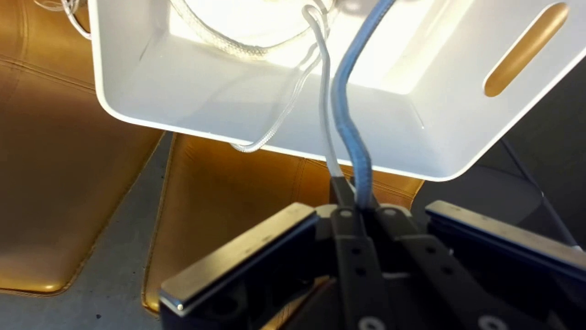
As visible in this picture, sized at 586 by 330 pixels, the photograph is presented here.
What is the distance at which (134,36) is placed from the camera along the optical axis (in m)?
0.321

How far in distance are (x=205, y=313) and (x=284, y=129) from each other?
291mm

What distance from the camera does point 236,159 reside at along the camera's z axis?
0.501 meters

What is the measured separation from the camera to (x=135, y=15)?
0.313m

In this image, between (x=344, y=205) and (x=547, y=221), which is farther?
(x=547, y=221)

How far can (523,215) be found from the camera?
1076mm

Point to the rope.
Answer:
(348,124)

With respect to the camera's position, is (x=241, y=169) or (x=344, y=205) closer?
(x=344, y=205)

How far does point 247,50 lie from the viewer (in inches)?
16.54

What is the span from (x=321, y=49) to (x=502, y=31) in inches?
7.68

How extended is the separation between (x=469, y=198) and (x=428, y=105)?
2.302ft

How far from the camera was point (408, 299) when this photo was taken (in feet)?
0.283

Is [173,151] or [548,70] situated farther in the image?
[173,151]

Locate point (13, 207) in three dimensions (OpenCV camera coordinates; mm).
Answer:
(-294, 45, 355)

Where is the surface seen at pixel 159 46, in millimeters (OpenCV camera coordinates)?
(-151, -136, 383)

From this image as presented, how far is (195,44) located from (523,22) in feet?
1.163

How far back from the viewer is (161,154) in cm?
47.7

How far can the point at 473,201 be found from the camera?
1.030 meters
